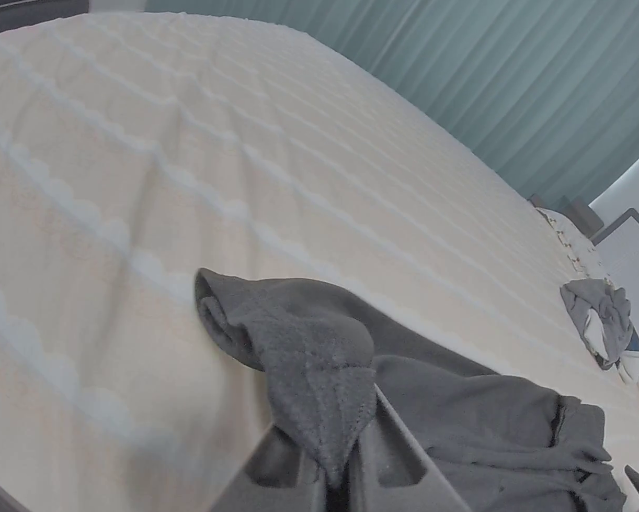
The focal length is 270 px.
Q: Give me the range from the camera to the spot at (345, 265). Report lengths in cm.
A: approx. 22.8 centimeters
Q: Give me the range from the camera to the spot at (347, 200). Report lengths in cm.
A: approx. 29.0 centimeters
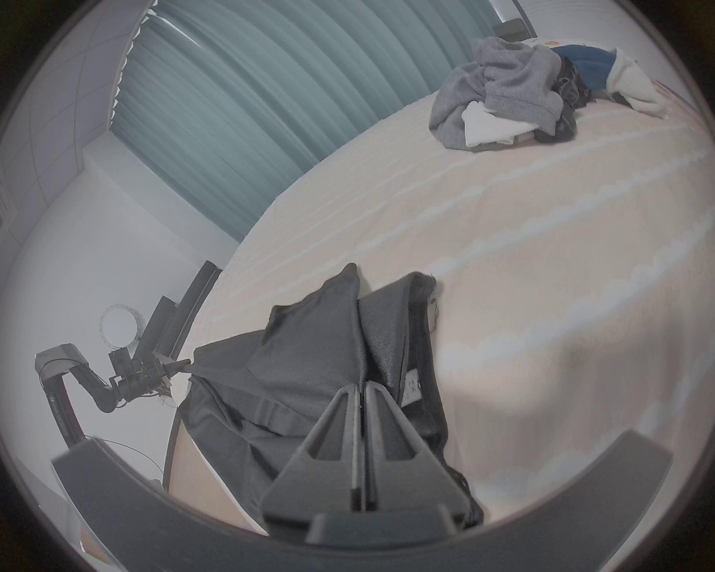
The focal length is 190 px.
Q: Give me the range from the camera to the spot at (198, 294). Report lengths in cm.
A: approx. 184.0 centimeters
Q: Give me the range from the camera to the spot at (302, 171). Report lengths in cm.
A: approx. 147.2 centimeters
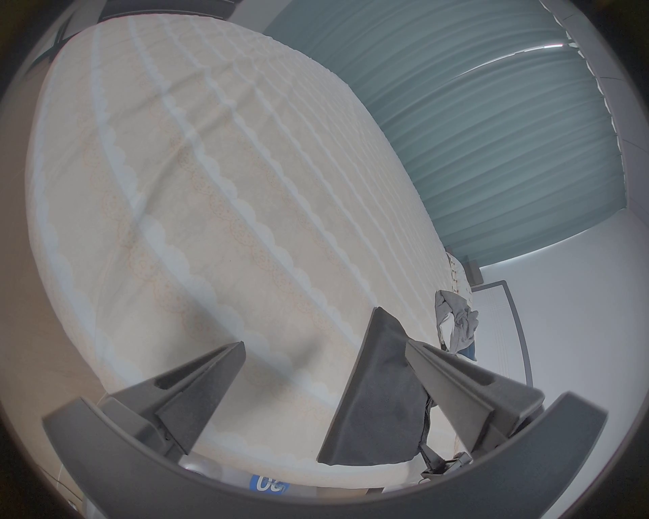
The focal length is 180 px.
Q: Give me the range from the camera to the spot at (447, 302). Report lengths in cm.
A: approx. 55.4 centimeters
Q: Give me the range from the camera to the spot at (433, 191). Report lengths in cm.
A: approx. 131.7 centimeters
